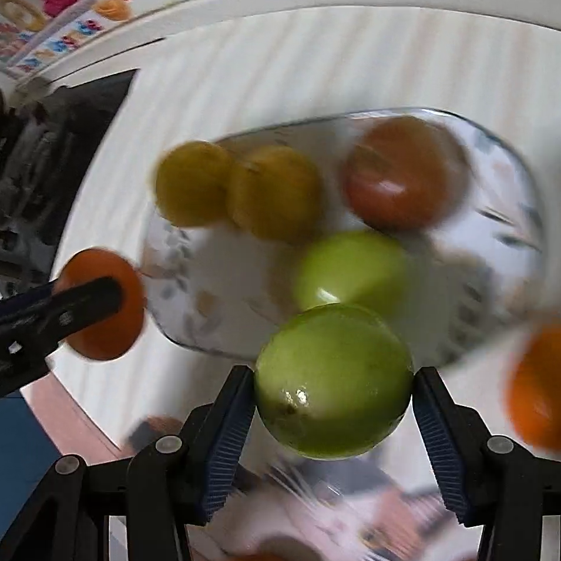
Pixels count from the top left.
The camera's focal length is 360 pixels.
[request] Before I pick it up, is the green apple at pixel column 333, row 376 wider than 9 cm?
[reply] no
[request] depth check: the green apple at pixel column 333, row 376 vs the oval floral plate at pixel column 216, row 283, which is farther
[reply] the oval floral plate
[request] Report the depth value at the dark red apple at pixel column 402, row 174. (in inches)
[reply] about 6.4 in
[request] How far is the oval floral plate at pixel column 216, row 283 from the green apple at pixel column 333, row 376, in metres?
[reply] about 0.181 m
